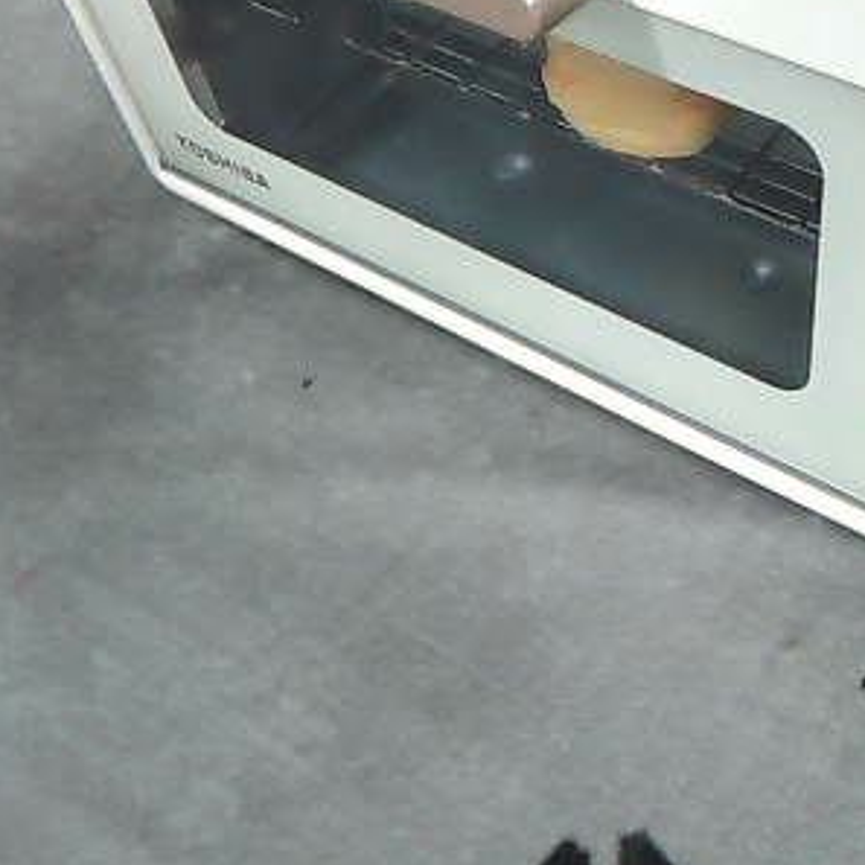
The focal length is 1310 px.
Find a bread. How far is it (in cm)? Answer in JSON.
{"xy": [636, 112], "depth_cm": 32.6}
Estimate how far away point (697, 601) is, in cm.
39.7
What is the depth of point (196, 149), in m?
0.442
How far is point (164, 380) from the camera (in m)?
0.460
